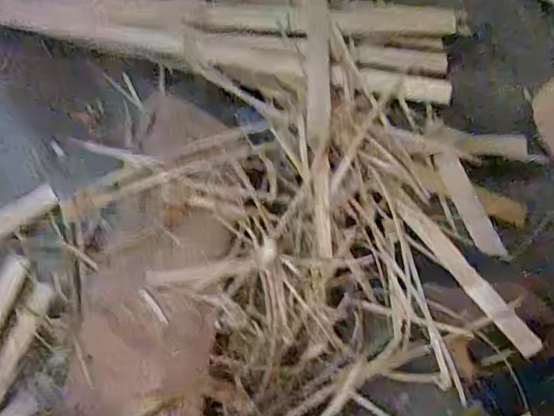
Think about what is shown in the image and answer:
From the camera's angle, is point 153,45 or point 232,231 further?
point 153,45

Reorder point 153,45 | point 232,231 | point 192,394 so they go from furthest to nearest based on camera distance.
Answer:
point 153,45 → point 232,231 → point 192,394

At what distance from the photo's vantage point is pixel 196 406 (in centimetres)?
44.5

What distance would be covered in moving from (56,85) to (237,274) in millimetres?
336

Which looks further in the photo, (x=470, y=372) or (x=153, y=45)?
(x=153, y=45)

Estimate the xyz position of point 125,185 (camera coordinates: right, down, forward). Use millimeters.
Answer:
(-148, -22, 528)

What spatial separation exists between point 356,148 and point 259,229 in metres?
0.131

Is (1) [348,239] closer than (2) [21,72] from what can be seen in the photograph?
Yes

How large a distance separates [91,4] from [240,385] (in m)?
0.475

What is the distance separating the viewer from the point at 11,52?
2.111ft

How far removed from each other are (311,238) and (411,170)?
0.136m

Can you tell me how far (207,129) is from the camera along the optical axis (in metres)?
0.551

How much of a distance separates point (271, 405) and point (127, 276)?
0.578 ft

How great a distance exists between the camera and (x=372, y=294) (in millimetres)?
504

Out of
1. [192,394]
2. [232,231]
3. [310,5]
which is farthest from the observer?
[310,5]

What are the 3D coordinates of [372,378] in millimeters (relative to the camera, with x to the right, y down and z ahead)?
(88, 158, 482)

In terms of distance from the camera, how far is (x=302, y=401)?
472 mm

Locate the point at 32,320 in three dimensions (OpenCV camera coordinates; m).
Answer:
(-0.231, 0.107, 0.514)

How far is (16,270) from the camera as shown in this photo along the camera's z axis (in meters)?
0.539

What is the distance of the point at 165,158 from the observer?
1.765 ft

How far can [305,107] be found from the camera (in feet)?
1.778

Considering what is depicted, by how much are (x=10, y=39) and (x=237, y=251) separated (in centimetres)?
39.6

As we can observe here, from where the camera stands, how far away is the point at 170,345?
462mm
